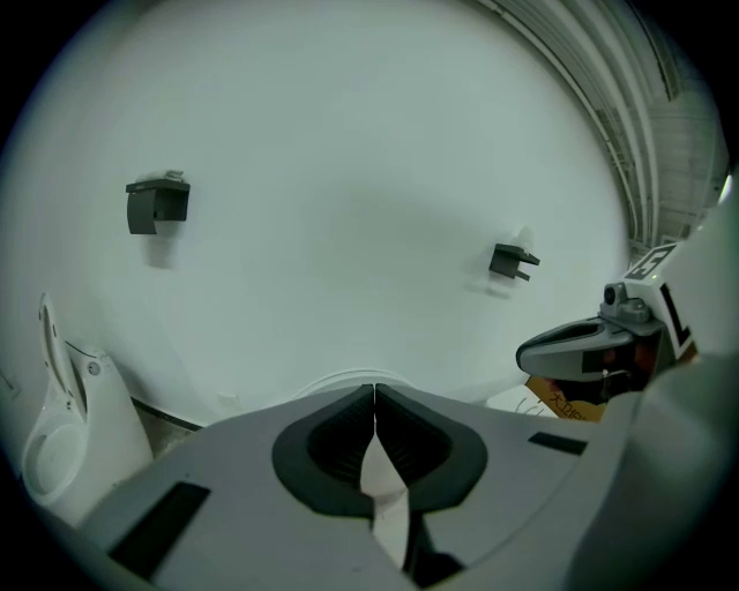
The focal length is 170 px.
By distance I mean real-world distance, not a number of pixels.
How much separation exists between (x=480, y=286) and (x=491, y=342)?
29.6cm

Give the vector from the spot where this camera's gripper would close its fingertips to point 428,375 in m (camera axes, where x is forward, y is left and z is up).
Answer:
(0.544, -0.222, -0.263)

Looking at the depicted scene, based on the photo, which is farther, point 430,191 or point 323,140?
point 430,191

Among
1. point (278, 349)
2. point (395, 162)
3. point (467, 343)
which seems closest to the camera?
point (395, 162)

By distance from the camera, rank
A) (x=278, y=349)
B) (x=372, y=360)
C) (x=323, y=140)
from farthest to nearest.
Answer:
(x=372, y=360), (x=278, y=349), (x=323, y=140)

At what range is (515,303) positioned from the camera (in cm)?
64.3

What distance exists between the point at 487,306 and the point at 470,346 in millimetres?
181

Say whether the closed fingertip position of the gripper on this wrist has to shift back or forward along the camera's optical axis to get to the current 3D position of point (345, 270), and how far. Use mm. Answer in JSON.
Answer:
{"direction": "forward", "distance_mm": 351}

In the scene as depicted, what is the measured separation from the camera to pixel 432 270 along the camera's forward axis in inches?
20.20

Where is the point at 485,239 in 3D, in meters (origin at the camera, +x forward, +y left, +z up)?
(0.515, -0.383, 0.196)

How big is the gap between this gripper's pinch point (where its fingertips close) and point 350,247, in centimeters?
38.7

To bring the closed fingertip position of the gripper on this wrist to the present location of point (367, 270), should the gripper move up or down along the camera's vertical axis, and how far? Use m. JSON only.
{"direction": "up", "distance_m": 0.127}

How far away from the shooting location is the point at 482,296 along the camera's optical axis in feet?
1.923

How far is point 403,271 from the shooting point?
495 mm

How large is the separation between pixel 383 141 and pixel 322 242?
0.314 meters

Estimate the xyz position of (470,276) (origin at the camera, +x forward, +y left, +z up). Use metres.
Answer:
(0.549, -0.336, 0.072)

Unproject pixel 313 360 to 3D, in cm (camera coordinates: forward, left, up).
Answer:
(52.6, 18.7, -20.3)

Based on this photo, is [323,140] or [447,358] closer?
[323,140]

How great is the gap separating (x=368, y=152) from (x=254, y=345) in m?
0.635

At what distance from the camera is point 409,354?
0.597m

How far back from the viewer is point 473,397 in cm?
80.0

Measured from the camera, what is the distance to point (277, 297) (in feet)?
1.460

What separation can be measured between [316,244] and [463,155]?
511mm

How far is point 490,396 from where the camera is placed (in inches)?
33.23

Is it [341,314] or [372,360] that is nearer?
[341,314]

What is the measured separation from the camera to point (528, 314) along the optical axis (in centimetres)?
69.2

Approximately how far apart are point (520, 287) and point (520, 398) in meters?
0.542
